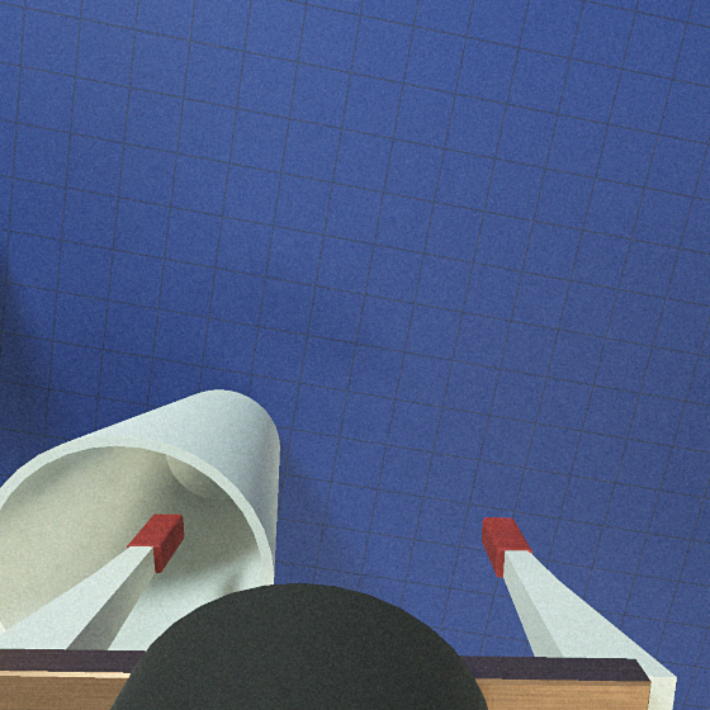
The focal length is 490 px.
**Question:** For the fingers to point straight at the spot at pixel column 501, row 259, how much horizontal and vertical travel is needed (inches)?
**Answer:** Translate 2.9 inches right and 3.2 inches up.

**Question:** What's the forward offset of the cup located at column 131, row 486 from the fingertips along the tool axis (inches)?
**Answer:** 2.1 inches or so.

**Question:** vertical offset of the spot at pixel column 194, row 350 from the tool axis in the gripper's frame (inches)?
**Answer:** You need 1.6 inches up.

